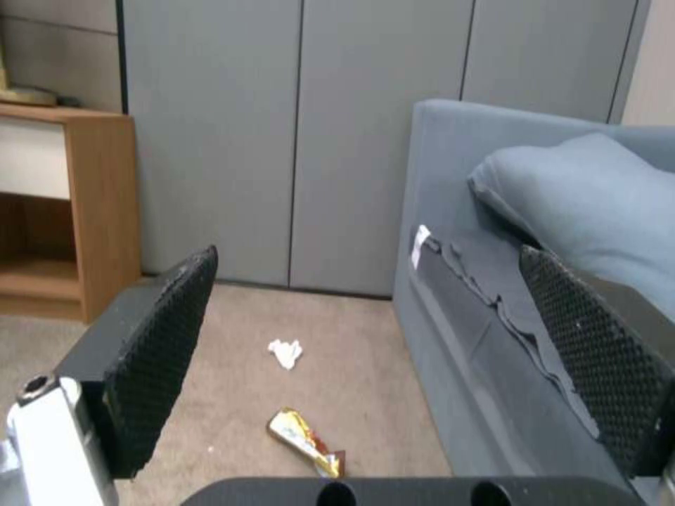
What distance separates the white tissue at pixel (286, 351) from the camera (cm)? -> 100.2 centimeters
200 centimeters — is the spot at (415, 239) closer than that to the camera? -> yep
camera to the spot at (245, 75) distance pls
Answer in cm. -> 121.6 centimeters
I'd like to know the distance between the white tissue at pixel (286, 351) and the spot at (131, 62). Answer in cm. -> 94.6 centimeters
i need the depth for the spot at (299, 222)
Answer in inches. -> 53.5 inches
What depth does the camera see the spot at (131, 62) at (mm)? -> 1204 millimeters
